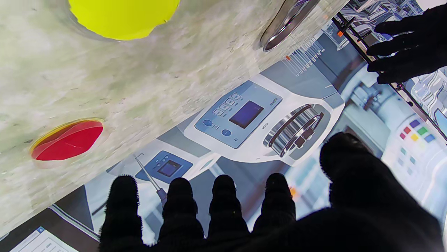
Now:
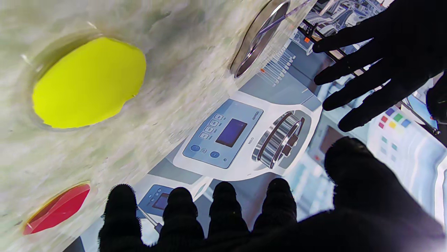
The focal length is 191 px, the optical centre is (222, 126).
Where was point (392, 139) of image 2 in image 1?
[411, 151]
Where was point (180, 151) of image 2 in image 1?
[192, 123]
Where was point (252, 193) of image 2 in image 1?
[258, 178]
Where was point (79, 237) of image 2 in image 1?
[83, 185]
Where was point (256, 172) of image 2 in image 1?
[265, 157]
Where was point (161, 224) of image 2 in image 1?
[164, 192]
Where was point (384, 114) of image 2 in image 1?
[407, 124]
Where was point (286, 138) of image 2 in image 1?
[301, 129]
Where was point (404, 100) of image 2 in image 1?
[431, 115]
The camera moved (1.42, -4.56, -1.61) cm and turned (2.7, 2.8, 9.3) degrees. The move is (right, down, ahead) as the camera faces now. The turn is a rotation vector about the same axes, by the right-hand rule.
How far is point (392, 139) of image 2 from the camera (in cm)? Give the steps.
Same point in image 1: (411, 151)
Lens distortion: small
With the camera's turn undone = (411, 151) rotated by (-2.7, -2.8, -9.3) degrees = (396, 130)
Parallax in y = 130 - 139 = -9 px, too small to triangulate
Depth by eye ≈ 101.6 cm
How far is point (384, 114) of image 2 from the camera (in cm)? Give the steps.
Same point in image 1: (407, 124)
Lens distortion: small
With the camera's turn undone = (407, 124) rotated by (-2.7, -2.8, -9.3) degrees = (387, 105)
Parallax in y = 105 - 114 = -9 px, too small to triangulate
Depth by eye ≈ 109.2 cm
